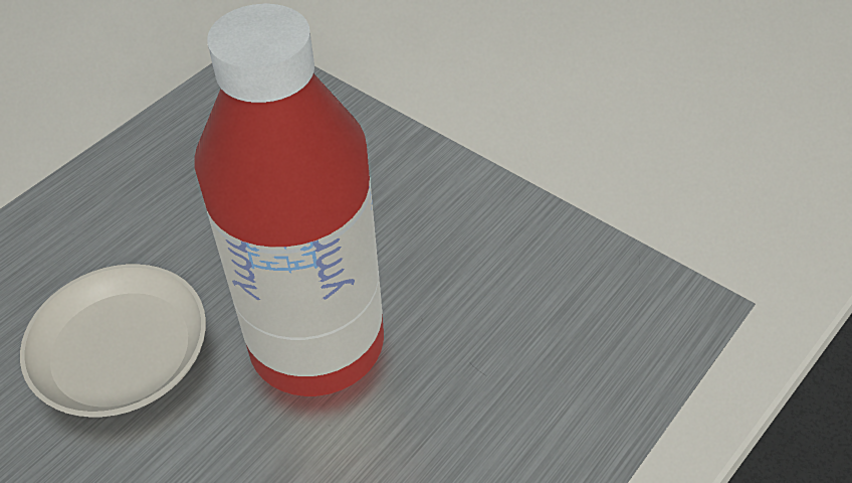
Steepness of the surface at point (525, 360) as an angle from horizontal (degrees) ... 0
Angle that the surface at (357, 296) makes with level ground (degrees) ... 90
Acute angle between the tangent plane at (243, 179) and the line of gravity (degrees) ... 26
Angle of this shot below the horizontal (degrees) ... 50
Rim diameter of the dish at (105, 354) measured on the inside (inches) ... 3
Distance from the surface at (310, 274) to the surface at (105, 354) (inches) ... 5
